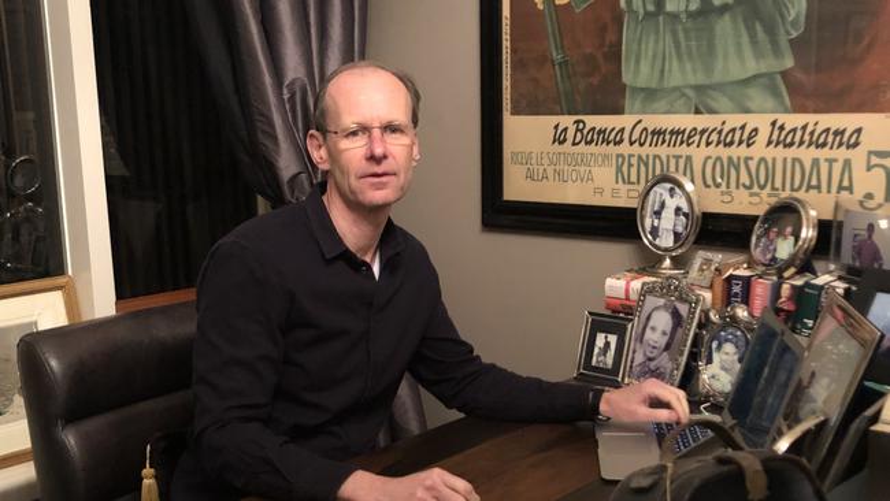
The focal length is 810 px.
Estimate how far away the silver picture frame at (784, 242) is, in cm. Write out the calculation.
Endpoints: (784, 197), (784, 277)
True span ≈ 15.2 cm
Apparent span = 277 - 197 = 80 px
Distance from the camera = focal length * true span / apparent span = 810 * 15.2 / 80 = 153.9 cm
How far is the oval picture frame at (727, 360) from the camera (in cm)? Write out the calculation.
Endpoints: (735, 303), (713, 403)
True span ≈ 18.9 cm
Apparent span = sqrt((735 - 713)^2 + (403 - 303)^2) = 102 px
Distance from the camera = focal length * true span / apparent span = 810 * 18.9 / 102 = 150.1 cm
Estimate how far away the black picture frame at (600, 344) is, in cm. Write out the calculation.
Endpoints: (610, 313), (597, 384)
True span ≈ 14.9 cm
Apparent span = sqrt((610 - 597)^2 + (384 - 313)^2) = 72 px
Distance from the camera = focal length * true span / apparent span = 810 * 14.9 / 72 = 167.6 cm
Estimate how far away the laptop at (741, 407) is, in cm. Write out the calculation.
Endpoints: (600, 476), (804, 340)
True span ≈ 38.9 cm
Apparent span = sqrt((804 - 600)^2 + (476 - 340)^2) = 245 px
Distance from the camera = focal length * true span / apparent span = 810 * 38.9 / 245 = 128.6 cm
